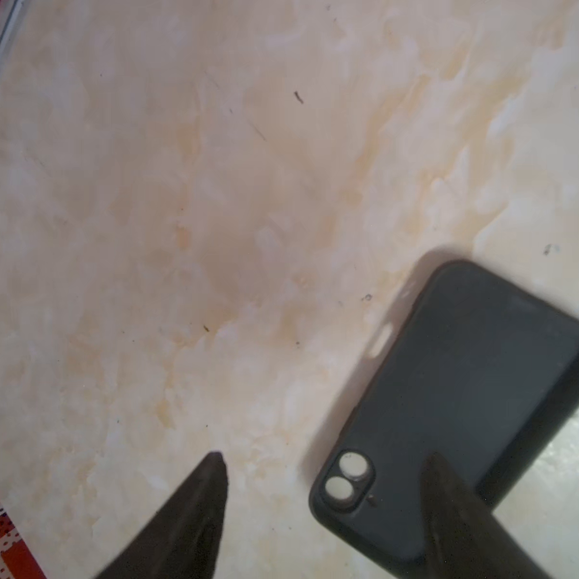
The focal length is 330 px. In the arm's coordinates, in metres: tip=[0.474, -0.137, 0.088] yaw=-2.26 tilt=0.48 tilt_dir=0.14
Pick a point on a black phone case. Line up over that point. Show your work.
Black phone case: pixel (490, 368)
Where the gripper would land: (371, 374)
Offset right in the image ≈ 0.051 m
Offset up in the image ≈ 0.010 m
Image right, in the arm's axes = (cos(yaw), sin(yaw)) = (cos(-2.26), sin(-2.26)) = (-0.636, -0.772)
Image up, in the arm's axes = (-sin(yaw), cos(yaw)) = (0.772, -0.636)
Move = offset right · image right + offset up · image up = 0.051 · (-0.636, -0.772) + 0.010 · (0.772, -0.636) = (-0.025, -0.046) m
Target = tip + move = (0.474, -0.137) + (-0.025, -0.046) = (0.449, -0.183) m
Distance to move = √((-0.025)² + (-0.046)²) = 0.052 m
Lined up before the move (within 0.02 m)? 0.052 ≥ 0.02, so no
